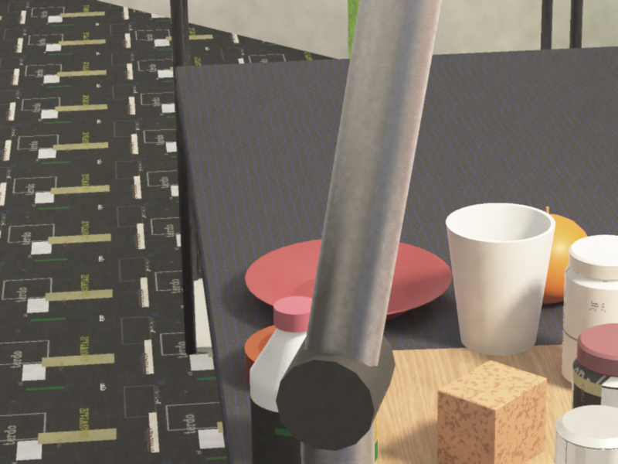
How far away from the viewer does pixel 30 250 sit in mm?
3550

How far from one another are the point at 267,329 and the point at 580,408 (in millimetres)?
434

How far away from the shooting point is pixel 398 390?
1541 mm

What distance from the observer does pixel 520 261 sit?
1.559m

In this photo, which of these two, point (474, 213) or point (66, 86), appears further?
point (66, 86)

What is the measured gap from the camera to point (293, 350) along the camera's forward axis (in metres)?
1.298

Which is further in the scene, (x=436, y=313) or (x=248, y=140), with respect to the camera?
(x=248, y=140)

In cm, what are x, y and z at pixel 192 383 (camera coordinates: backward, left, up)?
(-302.7, 17.8, -23.2)

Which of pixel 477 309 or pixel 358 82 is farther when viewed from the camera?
pixel 477 309

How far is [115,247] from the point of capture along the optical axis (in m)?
3.557

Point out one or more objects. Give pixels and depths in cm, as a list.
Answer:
- cup [499, 274]: 156.2 cm

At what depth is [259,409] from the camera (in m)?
1.312

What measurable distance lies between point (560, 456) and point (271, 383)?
0.210 metres

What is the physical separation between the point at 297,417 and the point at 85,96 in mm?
3282

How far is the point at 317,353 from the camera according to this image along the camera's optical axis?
3.853ft

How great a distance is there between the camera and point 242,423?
1494 mm

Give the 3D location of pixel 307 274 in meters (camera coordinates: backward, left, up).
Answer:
(-1.745, 0.002, -0.038)

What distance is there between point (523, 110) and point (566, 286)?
0.694 m
